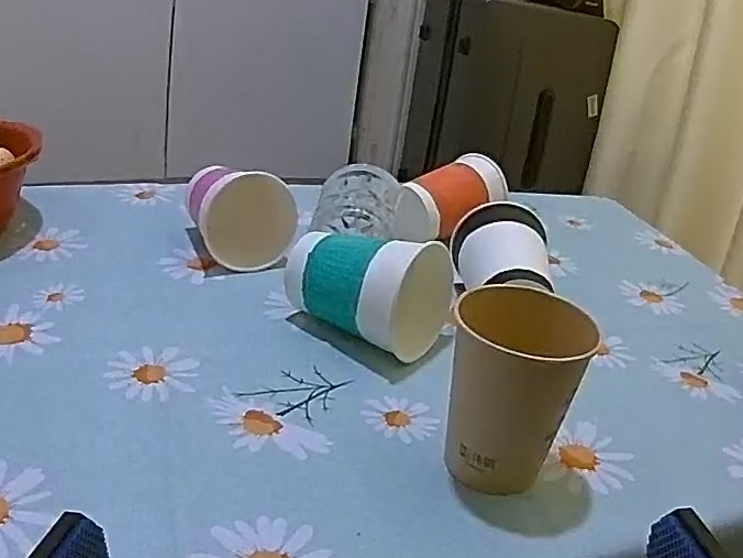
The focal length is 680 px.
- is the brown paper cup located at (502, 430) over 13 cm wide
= No.
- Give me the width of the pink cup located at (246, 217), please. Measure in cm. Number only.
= 7.9
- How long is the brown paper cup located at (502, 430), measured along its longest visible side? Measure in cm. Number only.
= 10.3
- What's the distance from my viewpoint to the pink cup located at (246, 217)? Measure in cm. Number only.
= 48.6
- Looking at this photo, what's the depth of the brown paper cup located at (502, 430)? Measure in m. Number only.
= 0.306
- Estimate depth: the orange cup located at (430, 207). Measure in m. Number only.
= 0.557
